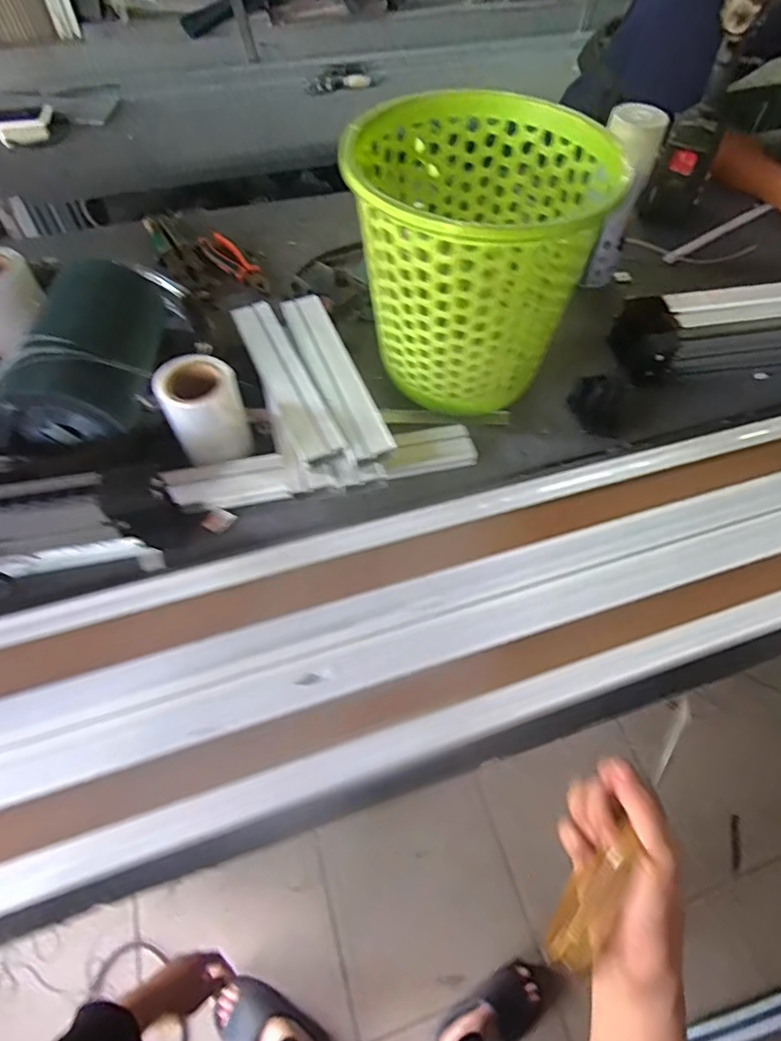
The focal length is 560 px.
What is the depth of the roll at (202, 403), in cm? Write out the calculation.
Edge pixels: (185, 355), (218, 464)
Real span: about 11.5 cm
Apparent span = sqrt((218 - 185)^2 + (464 - 355)^2) = 114 px
Distance from the camera = focal length * real span / apparent span = 560 * 11.5 / 114 = 56.5 cm
